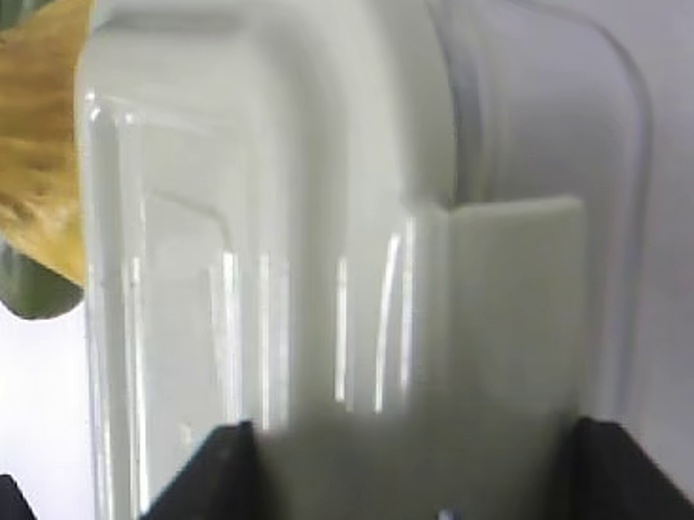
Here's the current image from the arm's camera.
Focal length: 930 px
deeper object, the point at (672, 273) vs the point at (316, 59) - The point at (672, 273).
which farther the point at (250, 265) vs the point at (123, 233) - The point at (123, 233).
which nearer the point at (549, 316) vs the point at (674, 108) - The point at (549, 316).
